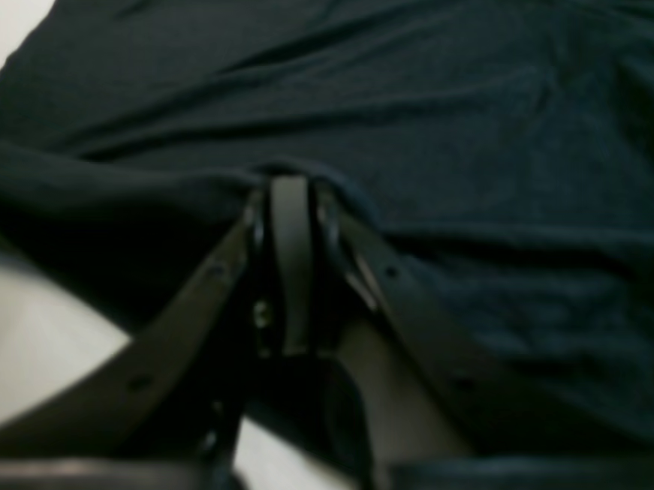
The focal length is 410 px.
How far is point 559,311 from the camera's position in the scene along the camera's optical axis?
0.553 feet

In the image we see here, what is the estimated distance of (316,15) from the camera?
0.299m

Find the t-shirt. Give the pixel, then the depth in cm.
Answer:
(425, 106), 23.4 cm

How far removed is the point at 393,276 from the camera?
0.264 feet

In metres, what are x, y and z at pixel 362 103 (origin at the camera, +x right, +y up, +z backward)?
(0.020, 0.084, -0.245)

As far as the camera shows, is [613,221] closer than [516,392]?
No

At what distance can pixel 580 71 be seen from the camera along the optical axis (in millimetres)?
219

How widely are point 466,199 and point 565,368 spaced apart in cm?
8.5

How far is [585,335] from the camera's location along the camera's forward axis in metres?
0.163

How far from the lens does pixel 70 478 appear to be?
0.036 m

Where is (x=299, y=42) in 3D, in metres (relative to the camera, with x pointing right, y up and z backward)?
(-0.019, 0.141, -0.284)

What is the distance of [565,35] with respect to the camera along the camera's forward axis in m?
0.233

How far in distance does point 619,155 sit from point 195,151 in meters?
0.235

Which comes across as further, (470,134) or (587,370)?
(470,134)

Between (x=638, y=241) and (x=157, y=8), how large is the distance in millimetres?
400

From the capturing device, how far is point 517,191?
201 mm

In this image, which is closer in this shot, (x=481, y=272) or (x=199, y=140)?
(x=481, y=272)

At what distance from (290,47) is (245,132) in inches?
2.95
